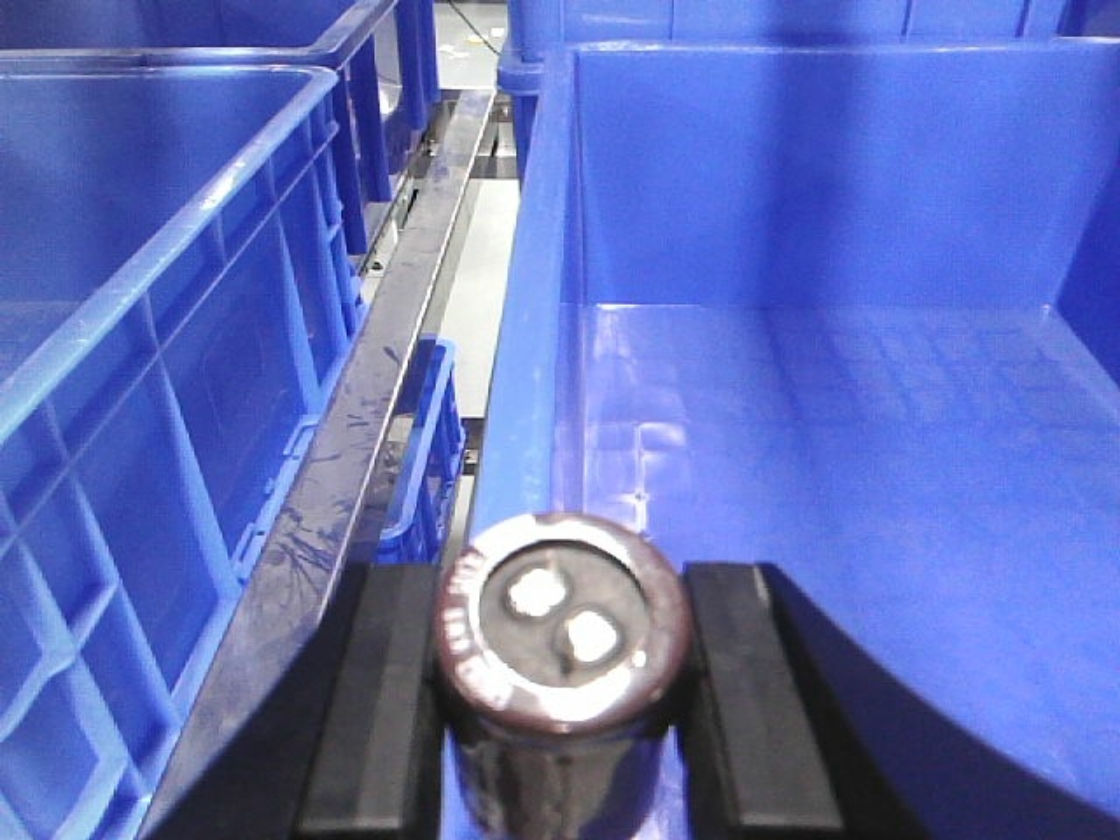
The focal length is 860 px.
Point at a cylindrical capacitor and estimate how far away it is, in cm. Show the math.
Location: (562, 613)
Endpoints: (445, 677), (676, 677)
Span in the image = 676 - 445 = 231 px
Actual span ~ 2.4 cm
Distance from the camera = focal length * actual span / span in the image = 860 * 2.4 / 231 = 8.9 cm
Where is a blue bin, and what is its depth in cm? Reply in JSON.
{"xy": [826, 359], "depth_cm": 52.2}
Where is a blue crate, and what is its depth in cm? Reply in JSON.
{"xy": [177, 266], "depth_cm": 31.8}
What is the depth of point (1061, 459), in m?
0.45
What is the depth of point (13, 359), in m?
0.54
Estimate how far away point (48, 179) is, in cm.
54.1
